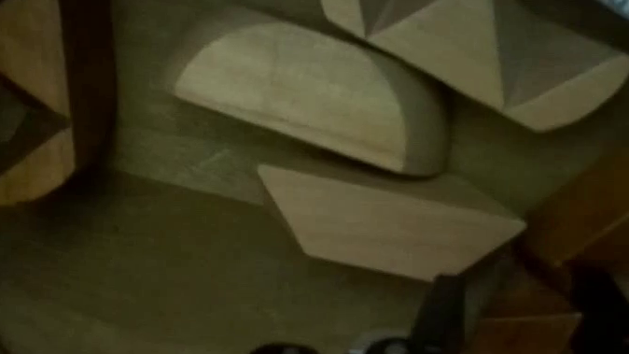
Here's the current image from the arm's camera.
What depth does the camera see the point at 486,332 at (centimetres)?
15.0 centimetres.
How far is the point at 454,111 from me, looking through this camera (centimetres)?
17.3 centimetres.
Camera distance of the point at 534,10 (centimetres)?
16.2 centimetres.
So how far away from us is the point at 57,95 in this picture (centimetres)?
16.6 centimetres.
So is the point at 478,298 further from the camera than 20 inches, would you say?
No.
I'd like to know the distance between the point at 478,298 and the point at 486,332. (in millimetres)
15 millimetres.
